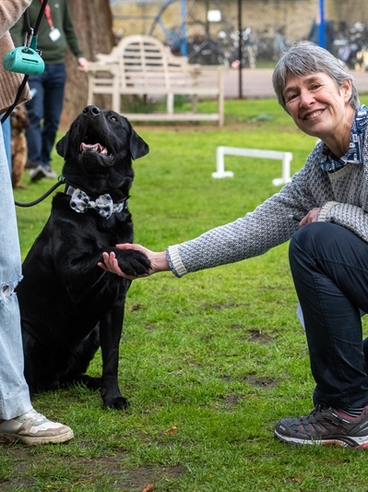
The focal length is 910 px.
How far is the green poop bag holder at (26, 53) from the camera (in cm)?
301.4
